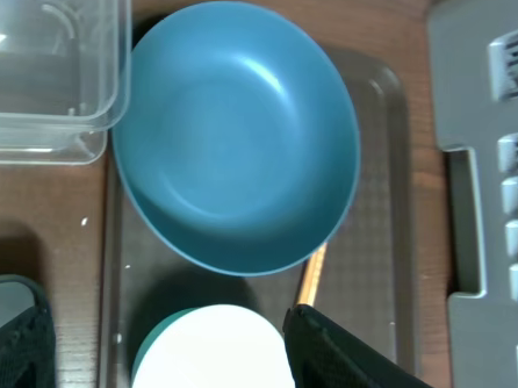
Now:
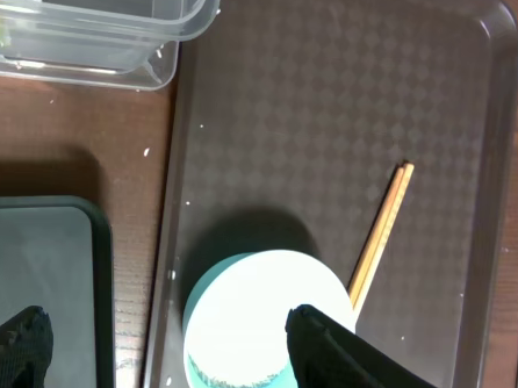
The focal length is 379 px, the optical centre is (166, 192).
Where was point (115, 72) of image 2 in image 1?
[50, 150]
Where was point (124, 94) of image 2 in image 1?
[59, 169]
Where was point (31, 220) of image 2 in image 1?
out of view
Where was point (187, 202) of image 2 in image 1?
[127, 266]
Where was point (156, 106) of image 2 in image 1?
[91, 177]
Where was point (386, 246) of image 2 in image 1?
[318, 287]
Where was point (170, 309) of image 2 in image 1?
[118, 373]
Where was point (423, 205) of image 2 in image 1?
[346, 244]
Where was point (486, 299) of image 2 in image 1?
[413, 325]
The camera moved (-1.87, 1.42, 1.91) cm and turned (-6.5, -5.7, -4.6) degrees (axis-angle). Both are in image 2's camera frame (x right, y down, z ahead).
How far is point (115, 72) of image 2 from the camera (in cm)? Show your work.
Match in image 1: (50, 150)
Lens distortion: small
With the camera's turn undone = (50, 150) rotated by (6.5, 5.7, 4.6) degrees = (94, 100)
Shift in y = 100 - 72 = 28 px
Pixels from centre = 100 - 192 = -92 px
Depth = (focal length × move down - pixels from centre × move ahead) / shift = (379 × 1.42 - (-92) × 1.91) / 28 = (538.18 - (-175.72)) / 28 = 713.9 / 28 = 25.5 cm
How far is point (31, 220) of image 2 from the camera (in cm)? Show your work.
Match in image 1: out of view, so can't triangulate
Estimated depth ≈ 24.8 cm
